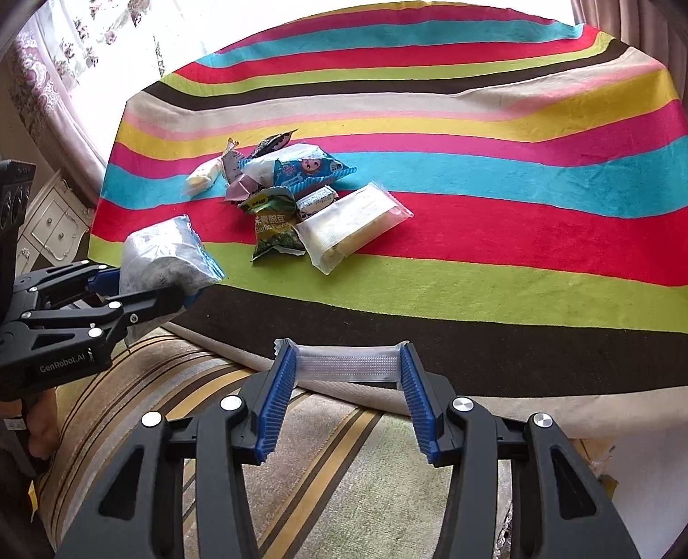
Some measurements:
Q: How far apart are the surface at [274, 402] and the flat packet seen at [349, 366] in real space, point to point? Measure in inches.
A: 1.7 inches
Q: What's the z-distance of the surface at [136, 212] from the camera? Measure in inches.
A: 14.2 inches
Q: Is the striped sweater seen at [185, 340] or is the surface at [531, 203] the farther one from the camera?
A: not found
